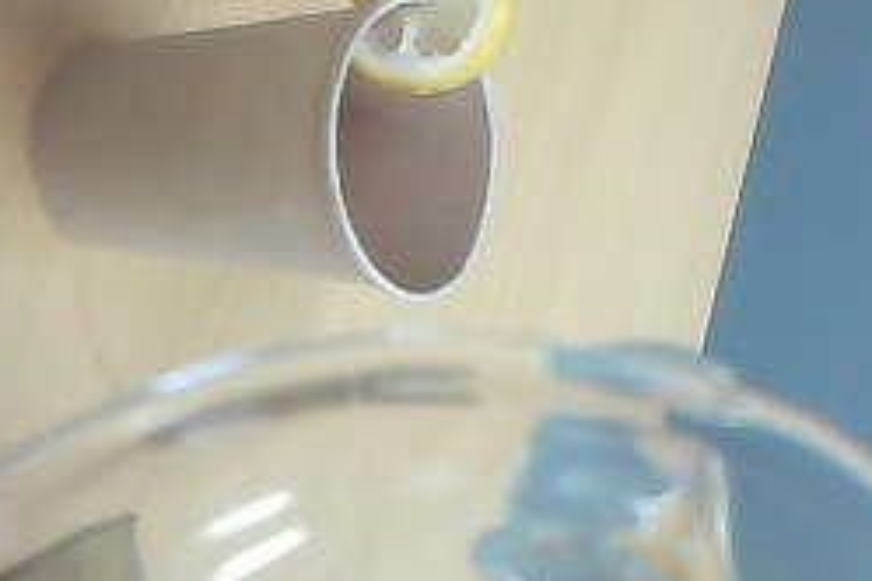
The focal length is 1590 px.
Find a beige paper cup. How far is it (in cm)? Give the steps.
Pixel: (239, 145)
Edge pixels: (42, 89), (491, 167)
Apparent size = √((491 − 42)² + (167 − 89)²) = 456 px
Physical size ≈ 11.1 cm
Depth = focal length × physical size / apparent size = 1590 × 11.1 / 456 = 38.7 cm
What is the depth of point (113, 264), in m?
0.418
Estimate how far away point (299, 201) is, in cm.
35.1
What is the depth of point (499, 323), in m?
0.618
